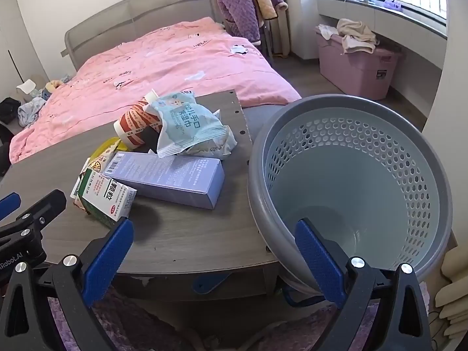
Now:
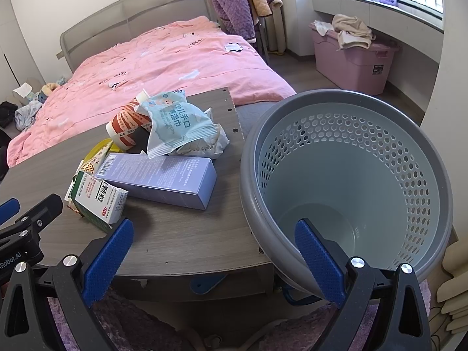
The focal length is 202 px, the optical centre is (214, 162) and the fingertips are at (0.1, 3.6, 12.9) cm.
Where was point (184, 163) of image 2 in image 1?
[193, 163]
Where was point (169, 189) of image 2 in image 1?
[178, 188]
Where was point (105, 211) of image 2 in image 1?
[113, 209]
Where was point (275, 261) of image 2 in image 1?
[282, 260]
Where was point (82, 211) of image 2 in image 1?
[89, 208]
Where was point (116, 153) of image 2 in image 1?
[124, 152]
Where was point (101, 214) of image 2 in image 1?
[109, 212]
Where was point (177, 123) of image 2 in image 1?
[187, 123]
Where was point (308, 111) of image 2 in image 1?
[313, 115]
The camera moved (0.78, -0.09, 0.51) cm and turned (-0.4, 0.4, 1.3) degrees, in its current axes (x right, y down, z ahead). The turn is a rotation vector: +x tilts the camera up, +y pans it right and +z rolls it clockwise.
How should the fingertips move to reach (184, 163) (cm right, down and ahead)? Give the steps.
Same point in image 1: (193, 163)
Lens distortion: small
Corrected for the turn = (193, 163) rotated by (0.4, -0.4, -1.3) degrees = (192, 162)
Disparity in x = 192 - 184 = 8 px, too small to triangulate
Estimated depth ≈ 20.5 cm
Right of the camera = (x - centre x) * depth / focal length = (184 - 214) * 20.5 / 202 = -3.0 cm
Down from the camera = (y - centre y) * depth / focal length = (163 - 162) * 20.5 / 202 = 0.1 cm
From the fingertips = (right, down, depth) - fingertips = (-3.0, 0.1, 20.5) - (0.1, 3.6, 12.9) = (-3.1, -3.5, 7.6) cm
Would closing now pinch that exact spot? no
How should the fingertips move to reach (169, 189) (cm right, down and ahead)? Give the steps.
Same point in image 1: (178, 188)
Lens distortion: small
Corrected for the turn = (178, 188) rotated by (0.4, -0.4, -1.3) degrees = (177, 187)
Disparity in x = 177 - 169 = 8 px, too small to triangulate
Estimated depth ≈ 18.8 cm
Right of the camera = (x - centre x) * depth / focal length = (169 - 214) * 18.8 / 202 = -4.2 cm
Down from the camera = (y - centre y) * depth / focal length = (189 - 162) * 18.8 / 202 = 2.5 cm
From the fingertips = (right, down, depth) - fingertips = (-4.2, 2.5, 18.8) - (0.1, 3.6, 12.9) = (-4.3, -1.1, 5.9) cm
Would closing now pinch that exact spot? no
